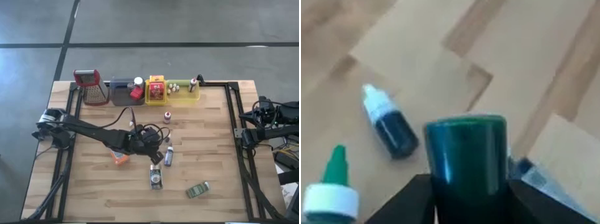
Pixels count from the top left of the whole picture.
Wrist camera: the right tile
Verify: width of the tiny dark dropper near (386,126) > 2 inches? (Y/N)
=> N
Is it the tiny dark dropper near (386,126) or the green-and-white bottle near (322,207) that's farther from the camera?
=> The tiny dark dropper
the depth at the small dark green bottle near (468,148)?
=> Approx. 9.4 centimetres
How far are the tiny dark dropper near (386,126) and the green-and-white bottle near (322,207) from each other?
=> Approx. 6.0 centimetres
